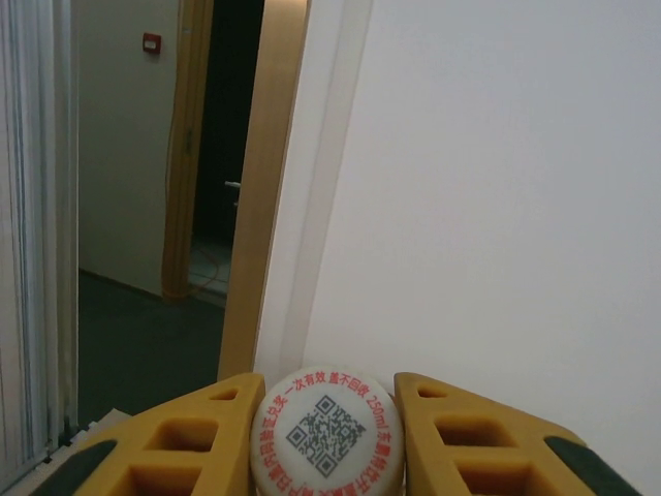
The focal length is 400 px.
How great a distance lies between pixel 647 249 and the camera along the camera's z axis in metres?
0.37

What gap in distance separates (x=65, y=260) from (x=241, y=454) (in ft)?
1.67

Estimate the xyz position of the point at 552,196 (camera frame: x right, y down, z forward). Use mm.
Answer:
(219, -47, 387)

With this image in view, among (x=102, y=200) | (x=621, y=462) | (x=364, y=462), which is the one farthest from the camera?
(x=102, y=200)

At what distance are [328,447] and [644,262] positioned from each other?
0.43m

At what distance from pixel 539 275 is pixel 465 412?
0.39 meters

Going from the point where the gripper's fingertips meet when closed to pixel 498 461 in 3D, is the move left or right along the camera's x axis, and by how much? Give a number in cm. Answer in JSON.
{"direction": "right", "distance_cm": 2.4}

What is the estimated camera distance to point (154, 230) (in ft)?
7.18

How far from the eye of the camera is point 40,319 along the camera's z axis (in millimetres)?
477

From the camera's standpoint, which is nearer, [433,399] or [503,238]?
[433,399]

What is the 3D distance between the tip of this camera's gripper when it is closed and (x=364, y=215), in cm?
35.9

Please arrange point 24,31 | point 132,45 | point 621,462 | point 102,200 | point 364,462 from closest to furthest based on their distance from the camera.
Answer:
point 364,462 → point 24,31 → point 621,462 → point 132,45 → point 102,200

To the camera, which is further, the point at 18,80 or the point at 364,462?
the point at 18,80

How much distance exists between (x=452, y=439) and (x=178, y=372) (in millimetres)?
1912

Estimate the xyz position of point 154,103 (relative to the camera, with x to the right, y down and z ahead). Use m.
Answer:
(-0.861, -0.708, 2.003)

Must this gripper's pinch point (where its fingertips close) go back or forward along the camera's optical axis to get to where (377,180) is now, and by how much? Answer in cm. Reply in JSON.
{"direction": "forward", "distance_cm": 33.8}

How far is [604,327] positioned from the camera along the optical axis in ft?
1.31

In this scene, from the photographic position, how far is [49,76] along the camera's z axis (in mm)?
398

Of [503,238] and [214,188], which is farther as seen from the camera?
[214,188]

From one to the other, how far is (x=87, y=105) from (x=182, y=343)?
1334mm

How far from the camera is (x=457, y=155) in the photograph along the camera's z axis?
40.3cm

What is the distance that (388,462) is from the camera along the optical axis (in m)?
0.07

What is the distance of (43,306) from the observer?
0.48m

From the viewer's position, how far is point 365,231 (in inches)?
17.63

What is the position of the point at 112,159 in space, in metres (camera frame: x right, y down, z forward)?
(-1.144, -0.457, 2.134)

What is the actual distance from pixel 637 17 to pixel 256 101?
35.6 cm

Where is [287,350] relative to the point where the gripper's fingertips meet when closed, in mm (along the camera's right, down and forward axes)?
(-50, 101, 422)
